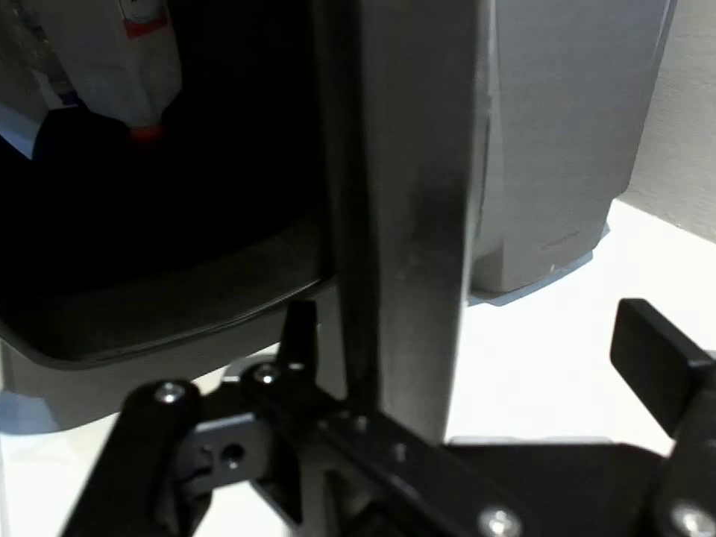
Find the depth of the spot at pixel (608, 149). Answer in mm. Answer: Around 444 mm.
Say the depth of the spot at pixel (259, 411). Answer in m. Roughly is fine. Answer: The depth is 0.11 m.
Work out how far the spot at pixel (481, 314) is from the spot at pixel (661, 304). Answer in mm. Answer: Around 155 mm.
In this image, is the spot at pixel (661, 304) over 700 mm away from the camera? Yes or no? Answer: No
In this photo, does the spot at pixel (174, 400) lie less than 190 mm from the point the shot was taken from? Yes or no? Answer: Yes
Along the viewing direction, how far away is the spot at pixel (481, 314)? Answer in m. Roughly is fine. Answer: 0.46 m or so.
